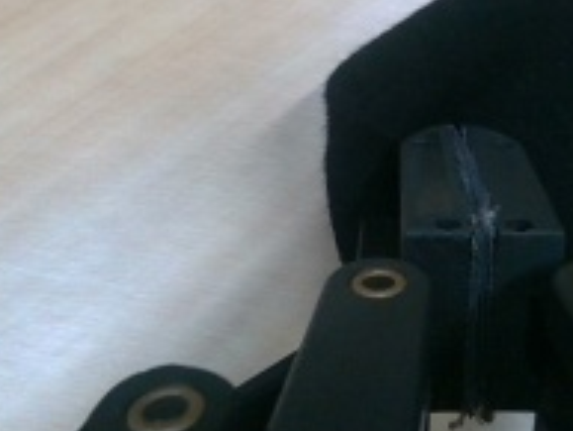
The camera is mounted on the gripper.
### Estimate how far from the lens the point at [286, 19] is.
12.8 cm.

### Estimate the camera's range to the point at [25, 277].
I'd estimate 11.8 cm.

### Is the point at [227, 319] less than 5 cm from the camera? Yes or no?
no

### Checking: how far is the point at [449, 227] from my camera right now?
I'd estimate 7.7 cm.

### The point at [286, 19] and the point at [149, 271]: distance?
It comes to 5.5 cm.

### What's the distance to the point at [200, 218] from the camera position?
The depth is 11.7 cm.

